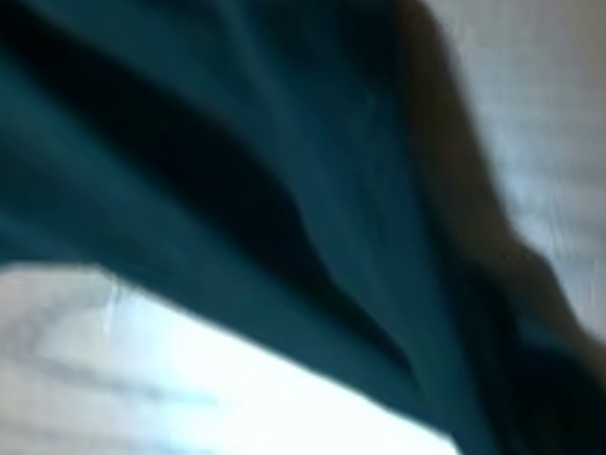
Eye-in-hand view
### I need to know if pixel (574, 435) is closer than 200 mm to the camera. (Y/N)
N

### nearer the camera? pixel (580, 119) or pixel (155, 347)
pixel (580, 119)

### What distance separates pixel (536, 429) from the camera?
269 mm

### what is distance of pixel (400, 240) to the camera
244 mm

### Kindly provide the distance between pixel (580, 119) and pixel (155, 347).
146 mm

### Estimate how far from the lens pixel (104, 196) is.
263 mm

